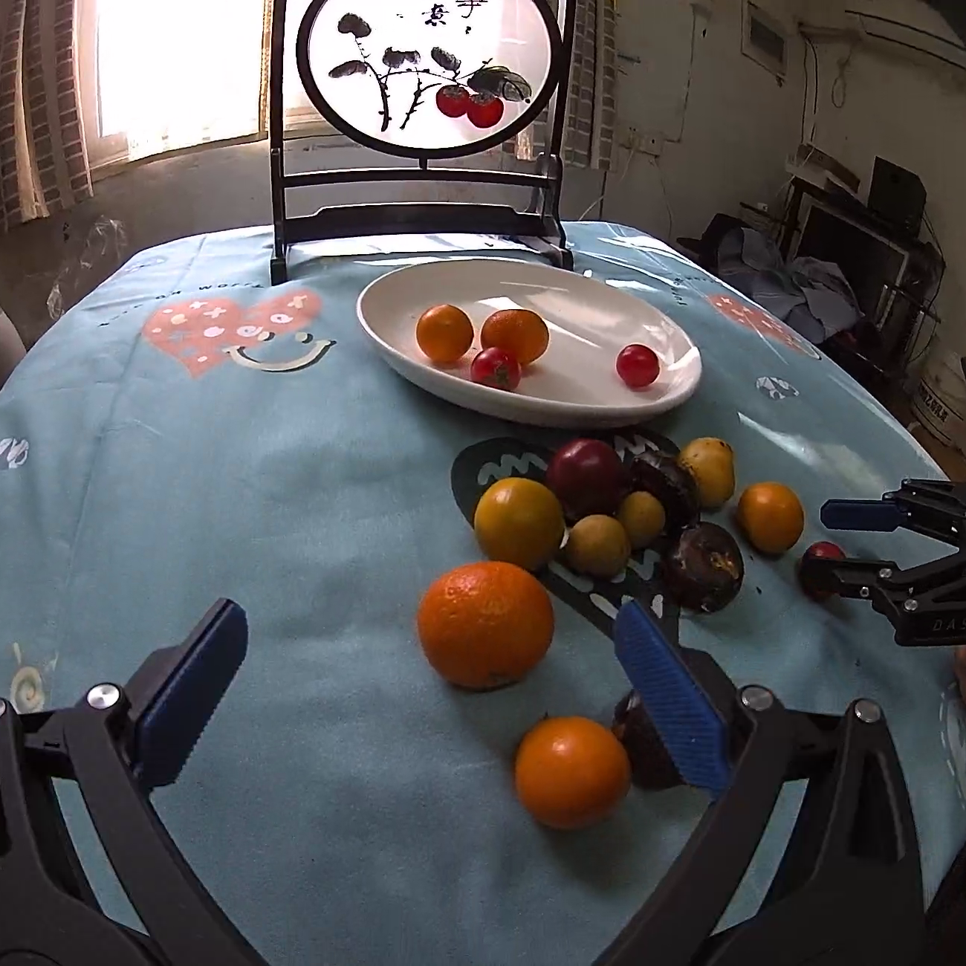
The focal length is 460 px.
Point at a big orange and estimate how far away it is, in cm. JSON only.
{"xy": [486, 625], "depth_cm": 13.1}
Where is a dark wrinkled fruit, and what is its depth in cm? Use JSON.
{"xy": [644, 751], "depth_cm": 11.6}
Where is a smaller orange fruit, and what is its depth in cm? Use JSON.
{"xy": [571, 771], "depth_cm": 10.3}
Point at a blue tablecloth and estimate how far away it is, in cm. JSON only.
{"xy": [205, 521], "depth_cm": 19.6}
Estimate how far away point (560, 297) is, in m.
0.400
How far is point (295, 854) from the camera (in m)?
0.101
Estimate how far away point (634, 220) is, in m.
1.132
